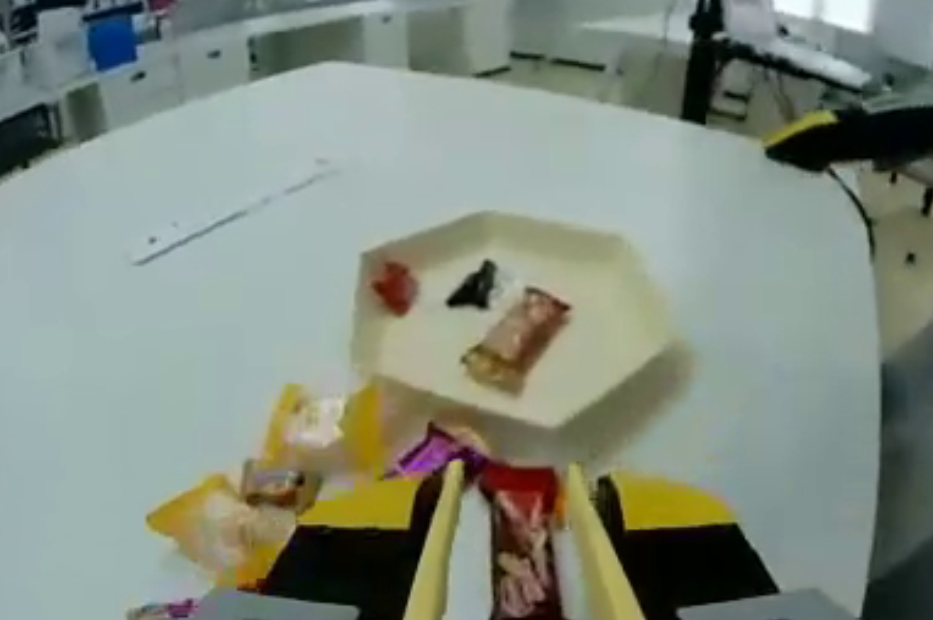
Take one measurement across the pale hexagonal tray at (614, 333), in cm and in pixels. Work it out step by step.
Real size ≈ 20.3 cm
Opposite edges: (358, 285), (664, 349)
Apparent size = √((664 − 358)² + (349 − 285)²) = 313 px
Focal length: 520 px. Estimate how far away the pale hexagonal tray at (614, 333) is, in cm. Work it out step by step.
Depth = focal length × real size / apparent size = 520 × 20.3 / 313 = 33.7 cm
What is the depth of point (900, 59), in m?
3.111
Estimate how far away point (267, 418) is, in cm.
26.2
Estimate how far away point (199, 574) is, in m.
0.172
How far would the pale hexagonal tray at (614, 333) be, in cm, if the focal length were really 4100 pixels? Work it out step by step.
Depth = focal length × real size / apparent size = 4100 × 20.3 / 313 = 265.9 cm
